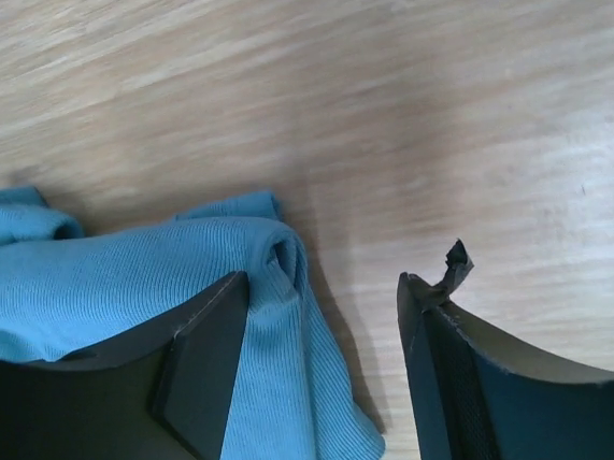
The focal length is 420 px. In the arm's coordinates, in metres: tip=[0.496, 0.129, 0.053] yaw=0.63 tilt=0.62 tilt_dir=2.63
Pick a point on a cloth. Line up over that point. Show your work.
Cloth: at (65, 290)
Where the gripper would land: (344, 252)
Offset right in the image ≈ -0.101 m
Offset up in the image ≈ -0.010 m
Image right, in the arm's axes = (cos(yaw), sin(yaw)) = (cos(0.63), sin(0.63)) = (0.808, 0.589)
Image up, in the arm's axes = (-sin(yaw), cos(yaw)) = (-0.589, 0.808)
Move = offset right × image right + offset up × image up = -0.101 × (0.808, 0.589) + (-0.010) × (-0.589, 0.808) = (-0.076, -0.068) m
Goal = tip + move = (0.496, 0.129) + (-0.076, -0.068) = (0.420, 0.061) m
Distance to move = √((-0.076)² + (-0.068)²) = 0.102 m
Already lined up (within 0.02 m)? 0.102 ≥ 0.02, so no
